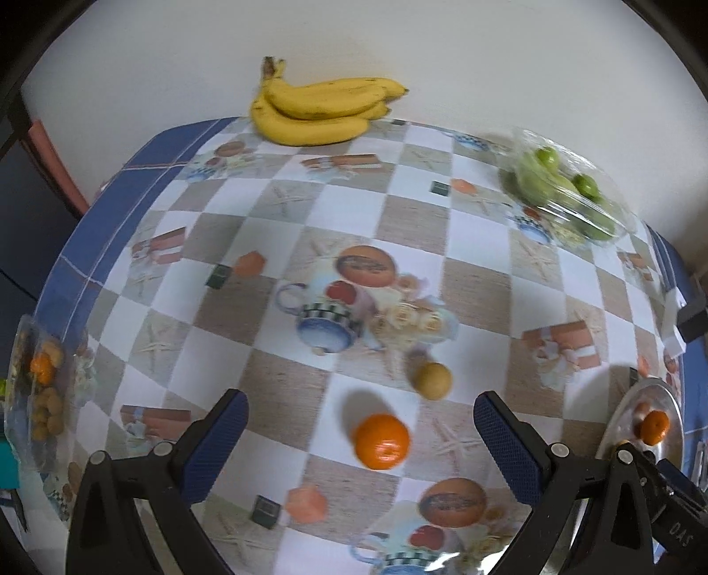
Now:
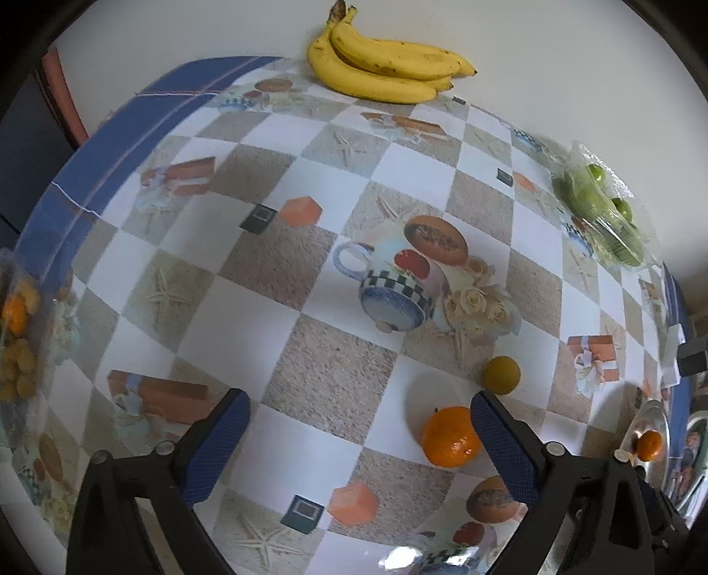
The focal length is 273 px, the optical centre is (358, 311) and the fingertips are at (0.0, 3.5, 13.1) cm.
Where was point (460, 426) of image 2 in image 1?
[384, 432]
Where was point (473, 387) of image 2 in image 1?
[407, 395]
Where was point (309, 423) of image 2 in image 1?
[263, 434]
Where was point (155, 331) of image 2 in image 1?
[152, 372]
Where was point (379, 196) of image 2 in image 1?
[312, 238]
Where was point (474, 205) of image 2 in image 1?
[404, 225]
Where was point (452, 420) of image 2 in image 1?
[377, 427]
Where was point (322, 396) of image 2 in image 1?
[272, 413]
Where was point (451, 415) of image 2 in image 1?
[376, 422]
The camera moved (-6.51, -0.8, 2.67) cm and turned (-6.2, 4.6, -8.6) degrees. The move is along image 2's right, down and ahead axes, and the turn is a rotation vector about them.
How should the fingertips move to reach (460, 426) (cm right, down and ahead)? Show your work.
Match in image 1: (384, 432)
Lens distortion: too large to triangulate
Depth by eye ≈ 13.1 cm
Right of the camera ≈ 5.5 cm
Down from the camera ≈ 6.2 cm
From the fingertips = (right, down, depth) - fingertips = (5.5, 6.2, 13.1) - (0.0, 3.5, 13.1) = (5.5, 2.7, 0.0) cm
Would closing now pinch that exact spot? no
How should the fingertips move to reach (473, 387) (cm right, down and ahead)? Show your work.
Match in image 1: (407, 395)
Lens distortion: too large to triangulate
Depth by eye ≈ 16.8 cm
Right of the camera ≈ 7.8 cm
Down from the camera ≈ 5.1 cm
From the fingertips = (right, down, depth) - fingertips = (7.8, 5.1, 16.8) - (0.0, 3.5, 13.1) = (7.8, 1.6, 3.7) cm
Would closing now pinch that exact spot? no
